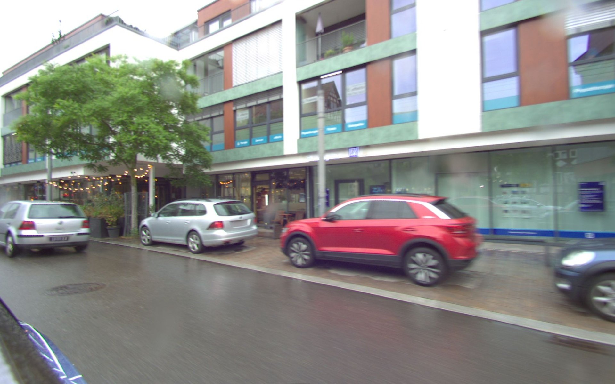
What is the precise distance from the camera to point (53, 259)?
7896 millimetres

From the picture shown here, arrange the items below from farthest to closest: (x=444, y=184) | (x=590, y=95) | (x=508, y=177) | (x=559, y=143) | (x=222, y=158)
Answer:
(x=222, y=158), (x=444, y=184), (x=508, y=177), (x=559, y=143), (x=590, y=95)

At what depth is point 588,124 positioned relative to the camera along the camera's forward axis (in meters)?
8.25

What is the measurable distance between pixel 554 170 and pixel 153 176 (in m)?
20.5

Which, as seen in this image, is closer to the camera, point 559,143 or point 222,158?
point 559,143

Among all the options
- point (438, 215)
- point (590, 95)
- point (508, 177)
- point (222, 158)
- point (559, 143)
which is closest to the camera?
point (438, 215)

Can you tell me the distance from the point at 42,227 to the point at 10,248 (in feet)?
4.05

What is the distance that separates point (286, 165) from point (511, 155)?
8.45 meters

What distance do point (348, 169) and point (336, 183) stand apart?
913 mm

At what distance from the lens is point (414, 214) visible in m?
5.65

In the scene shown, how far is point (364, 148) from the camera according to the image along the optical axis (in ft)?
38.6

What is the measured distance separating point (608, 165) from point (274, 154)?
11.1m

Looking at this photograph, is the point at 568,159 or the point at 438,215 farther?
the point at 568,159

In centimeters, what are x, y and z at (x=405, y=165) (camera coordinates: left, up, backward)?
(-405, 96, -1258)

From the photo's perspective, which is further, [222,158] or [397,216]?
[222,158]

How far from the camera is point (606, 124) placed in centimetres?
805

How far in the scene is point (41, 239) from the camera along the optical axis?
7334 millimetres

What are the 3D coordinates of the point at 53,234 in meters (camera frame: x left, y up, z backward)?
(5.91, -1.00, -7.60)

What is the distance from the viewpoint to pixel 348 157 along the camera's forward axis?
12.1 m

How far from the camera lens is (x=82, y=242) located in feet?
26.3

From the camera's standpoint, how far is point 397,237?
18.6ft

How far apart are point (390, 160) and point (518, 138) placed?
4372 millimetres

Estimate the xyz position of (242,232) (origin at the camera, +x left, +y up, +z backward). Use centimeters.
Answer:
(165, -112, -879)
